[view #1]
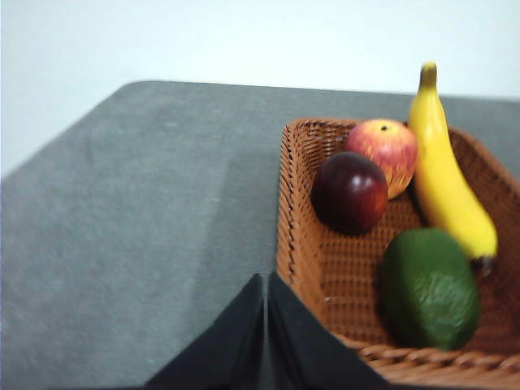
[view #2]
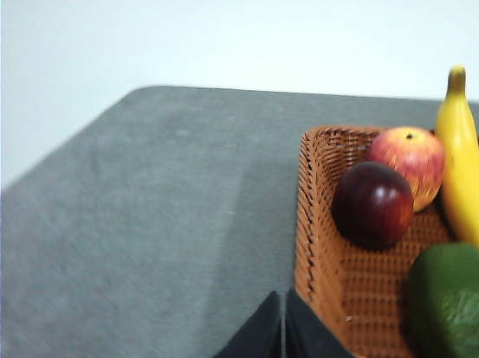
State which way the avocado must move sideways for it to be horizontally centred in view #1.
left
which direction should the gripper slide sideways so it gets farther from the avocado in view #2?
left
